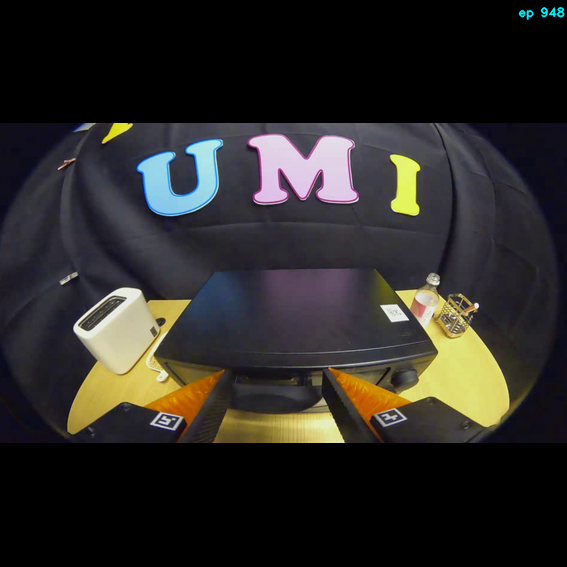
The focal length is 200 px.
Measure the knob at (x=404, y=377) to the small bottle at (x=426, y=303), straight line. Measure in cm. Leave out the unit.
25.5

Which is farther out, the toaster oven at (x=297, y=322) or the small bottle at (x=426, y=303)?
small bottle

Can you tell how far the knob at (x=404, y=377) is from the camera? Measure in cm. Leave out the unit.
16.6

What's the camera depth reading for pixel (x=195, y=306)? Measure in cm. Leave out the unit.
25.7

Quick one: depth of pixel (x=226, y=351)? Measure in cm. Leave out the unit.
18.2

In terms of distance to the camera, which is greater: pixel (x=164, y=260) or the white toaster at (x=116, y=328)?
pixel (x=164, y=260)

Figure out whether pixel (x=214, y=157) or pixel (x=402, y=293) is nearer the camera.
pixel (x=214, y=157)

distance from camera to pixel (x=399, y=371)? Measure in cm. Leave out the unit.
16.9

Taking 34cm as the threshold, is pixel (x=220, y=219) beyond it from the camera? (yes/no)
yes

